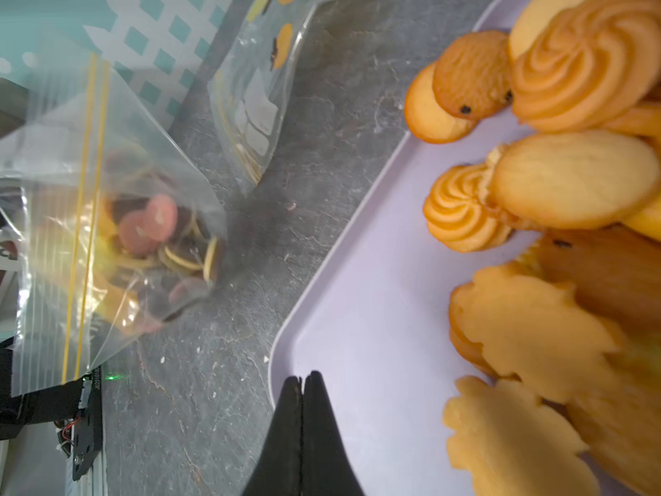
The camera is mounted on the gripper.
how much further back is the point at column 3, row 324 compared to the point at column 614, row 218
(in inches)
10.7
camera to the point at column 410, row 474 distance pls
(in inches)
5.4
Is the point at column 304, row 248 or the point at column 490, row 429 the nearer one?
point at column 490, row 429
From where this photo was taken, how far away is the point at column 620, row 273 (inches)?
3.9
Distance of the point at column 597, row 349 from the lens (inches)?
3.4
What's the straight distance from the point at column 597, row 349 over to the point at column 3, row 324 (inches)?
25.3
